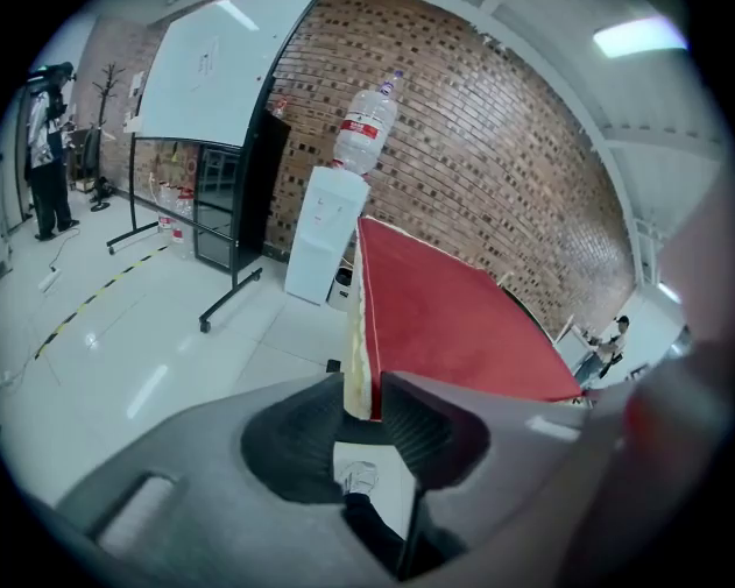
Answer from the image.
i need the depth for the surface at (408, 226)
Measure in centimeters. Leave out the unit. 127.1
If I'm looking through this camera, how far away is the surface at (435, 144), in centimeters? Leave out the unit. 93.1
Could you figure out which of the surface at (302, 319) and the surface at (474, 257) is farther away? surface at (474, 257)
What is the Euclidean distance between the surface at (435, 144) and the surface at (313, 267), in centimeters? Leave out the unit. 116.0
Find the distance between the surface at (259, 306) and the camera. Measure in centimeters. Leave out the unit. 101.5
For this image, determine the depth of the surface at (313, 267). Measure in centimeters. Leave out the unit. 105.5
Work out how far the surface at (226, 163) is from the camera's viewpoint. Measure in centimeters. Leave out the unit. 67.6
